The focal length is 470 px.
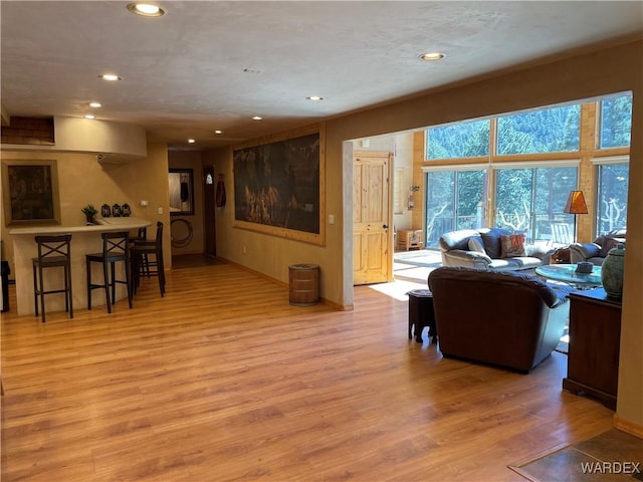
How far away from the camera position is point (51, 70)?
363 centimetres

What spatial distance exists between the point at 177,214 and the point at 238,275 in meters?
3.45

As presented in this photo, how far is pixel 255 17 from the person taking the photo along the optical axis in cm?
252

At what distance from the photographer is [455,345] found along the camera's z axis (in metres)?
4.25

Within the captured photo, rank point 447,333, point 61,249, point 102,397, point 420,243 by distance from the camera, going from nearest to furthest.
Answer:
point 102,397 < point 447,333 < point 61,249 < point 420,243

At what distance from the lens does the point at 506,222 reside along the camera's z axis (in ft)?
36.3

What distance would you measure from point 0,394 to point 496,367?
3.94 m

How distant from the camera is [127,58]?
3.30 metres

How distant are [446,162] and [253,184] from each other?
19.3 feet

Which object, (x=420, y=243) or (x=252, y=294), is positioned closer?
(x=252, y=294)

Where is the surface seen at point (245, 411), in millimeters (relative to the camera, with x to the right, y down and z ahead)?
(-534, 1198, 3336)

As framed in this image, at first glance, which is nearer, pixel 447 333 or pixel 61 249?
pixel 447 333

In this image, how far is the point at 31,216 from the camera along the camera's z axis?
741cm

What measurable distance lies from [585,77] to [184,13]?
2.56m

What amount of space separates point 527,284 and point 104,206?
268 inches

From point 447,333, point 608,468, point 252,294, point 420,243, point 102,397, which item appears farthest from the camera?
point 420,243

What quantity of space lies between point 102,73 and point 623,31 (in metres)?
3.60

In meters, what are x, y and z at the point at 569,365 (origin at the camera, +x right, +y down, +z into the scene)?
(1.87, 0.94, 3.59)

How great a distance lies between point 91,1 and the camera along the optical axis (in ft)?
7.53

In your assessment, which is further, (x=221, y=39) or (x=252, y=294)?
(x=252, y=294)

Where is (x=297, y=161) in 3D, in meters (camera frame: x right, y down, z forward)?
(-0.35, -1.18, 7.03)

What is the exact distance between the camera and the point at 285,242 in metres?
7.63

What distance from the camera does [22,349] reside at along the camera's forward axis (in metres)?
4.58
